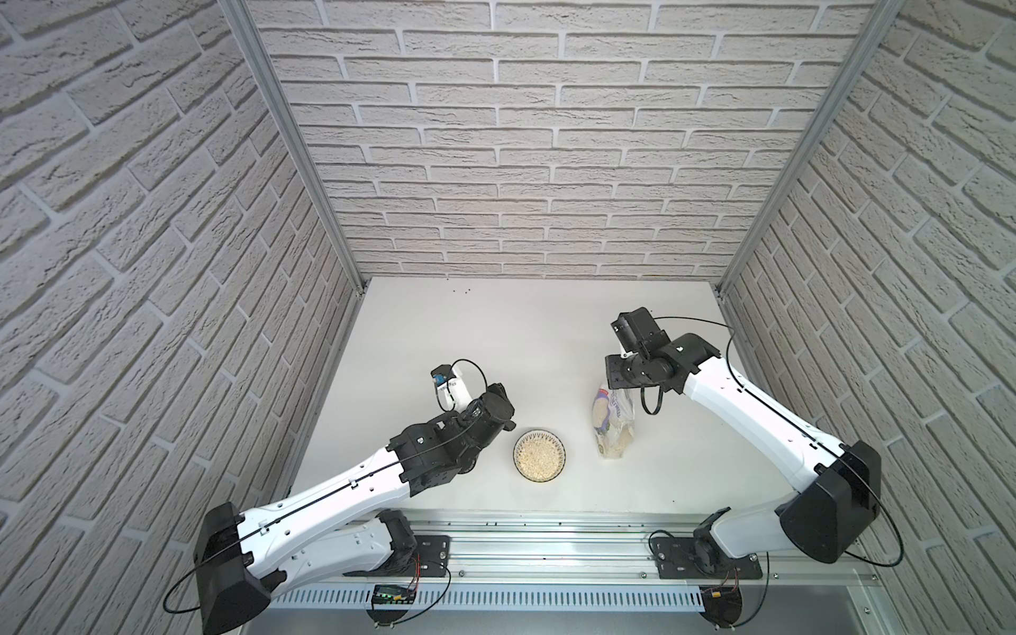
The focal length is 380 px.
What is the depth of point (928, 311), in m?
0.630
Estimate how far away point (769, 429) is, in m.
0.459
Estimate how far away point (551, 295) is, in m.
1.224
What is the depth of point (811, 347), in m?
0.890
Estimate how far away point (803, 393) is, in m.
0.919
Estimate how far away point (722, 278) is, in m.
1.238
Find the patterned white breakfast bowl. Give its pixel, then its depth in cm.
(539, 455), 82.7 cm
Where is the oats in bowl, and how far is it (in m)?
(539, 456), 0.827 m
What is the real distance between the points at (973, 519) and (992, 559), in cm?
5.1
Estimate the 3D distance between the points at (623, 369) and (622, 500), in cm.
32.6
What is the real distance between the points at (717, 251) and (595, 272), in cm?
36.8
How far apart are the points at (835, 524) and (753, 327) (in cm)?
81.4
